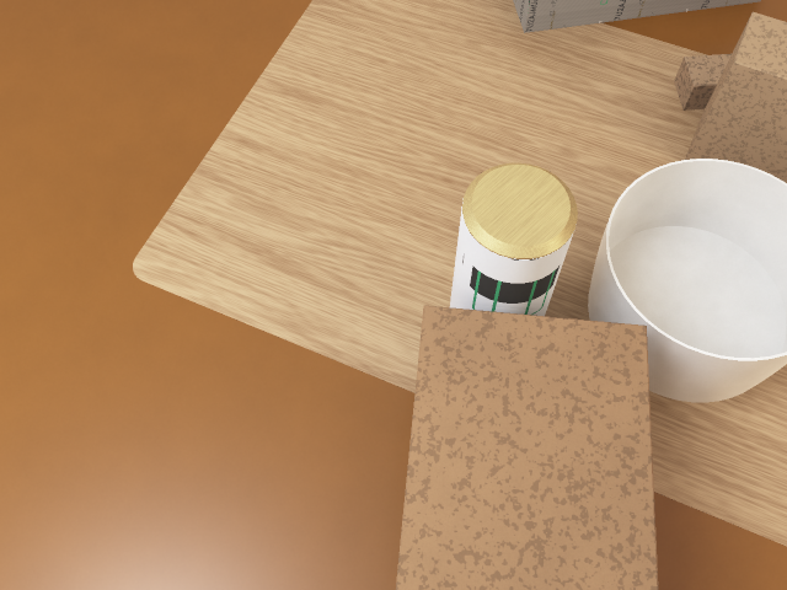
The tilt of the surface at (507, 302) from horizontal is 90°.
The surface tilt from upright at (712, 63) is 90°.
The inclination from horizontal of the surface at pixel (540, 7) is 90°.
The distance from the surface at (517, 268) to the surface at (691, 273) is 0.18 metres.
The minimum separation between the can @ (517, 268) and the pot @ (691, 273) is 0.03 metres.
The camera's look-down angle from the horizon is 62°.
